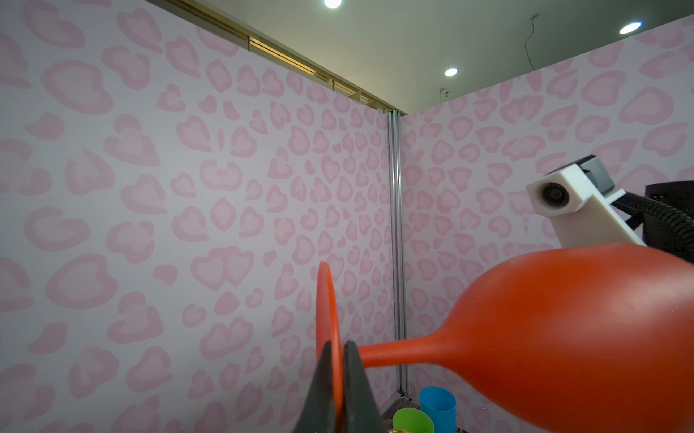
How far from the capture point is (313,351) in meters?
0.624

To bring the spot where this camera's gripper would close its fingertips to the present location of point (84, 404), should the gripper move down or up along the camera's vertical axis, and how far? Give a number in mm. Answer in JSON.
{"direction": "down", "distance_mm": 195}

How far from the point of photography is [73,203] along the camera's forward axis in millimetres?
341

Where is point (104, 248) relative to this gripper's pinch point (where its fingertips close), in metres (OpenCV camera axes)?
(-0.347, -0.007, 0.268)

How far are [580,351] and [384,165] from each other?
82.3cm

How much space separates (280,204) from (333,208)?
17.2 cm

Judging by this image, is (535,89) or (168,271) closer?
(168,271)

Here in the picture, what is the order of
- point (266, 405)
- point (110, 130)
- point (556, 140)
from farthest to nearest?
point (556, 140) > point (266, 405) > point (110, 130)

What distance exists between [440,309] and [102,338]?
0.834 meters

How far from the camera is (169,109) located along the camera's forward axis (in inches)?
16.90

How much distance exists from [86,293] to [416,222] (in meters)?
0.825

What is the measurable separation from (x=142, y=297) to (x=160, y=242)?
3.36 inches

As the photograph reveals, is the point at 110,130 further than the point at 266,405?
No

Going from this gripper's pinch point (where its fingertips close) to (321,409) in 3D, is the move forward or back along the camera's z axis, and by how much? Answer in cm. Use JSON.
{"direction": "back", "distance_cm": 3.1}

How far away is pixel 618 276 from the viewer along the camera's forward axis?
97 mm

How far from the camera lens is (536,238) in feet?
2.106

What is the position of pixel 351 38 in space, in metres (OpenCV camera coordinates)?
(0.125, -1.449, 2.108)

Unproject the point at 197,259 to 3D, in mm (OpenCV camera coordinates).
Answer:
(-259, 75, 450)

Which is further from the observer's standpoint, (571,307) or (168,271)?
(168,271)

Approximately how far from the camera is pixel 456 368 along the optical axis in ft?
0.336

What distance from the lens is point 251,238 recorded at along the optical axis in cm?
52.6

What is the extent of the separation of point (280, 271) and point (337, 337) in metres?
0.510

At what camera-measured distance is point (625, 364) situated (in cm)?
8.3

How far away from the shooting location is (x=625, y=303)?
90mm

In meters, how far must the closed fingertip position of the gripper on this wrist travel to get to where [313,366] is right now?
0.613

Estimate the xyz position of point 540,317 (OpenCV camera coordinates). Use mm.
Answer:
(81, 38, 96)

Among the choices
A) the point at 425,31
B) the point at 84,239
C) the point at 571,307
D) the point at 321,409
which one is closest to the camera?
the point at 321,409
